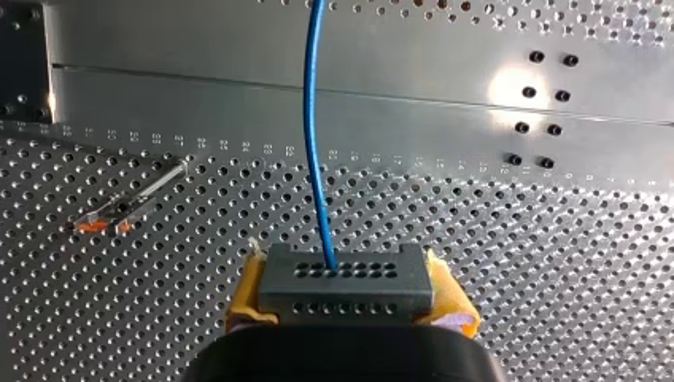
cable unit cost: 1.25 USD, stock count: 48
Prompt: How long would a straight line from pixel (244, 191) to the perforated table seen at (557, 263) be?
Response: Around 0.314 meters.

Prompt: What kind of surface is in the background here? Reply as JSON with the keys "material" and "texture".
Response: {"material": "metal", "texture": "perforated with many small round holes"}

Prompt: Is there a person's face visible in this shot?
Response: No, there isn't.

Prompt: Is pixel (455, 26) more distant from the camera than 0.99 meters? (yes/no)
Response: No.

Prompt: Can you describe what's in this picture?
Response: A blue cable runs down to a grey block with rows of holes, held between yellowish pads above a perforated metal surface where a small metallic item with orange parts also lies.

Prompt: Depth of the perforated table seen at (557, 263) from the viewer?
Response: Around 0.474 meters.

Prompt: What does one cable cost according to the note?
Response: 1.25 USD

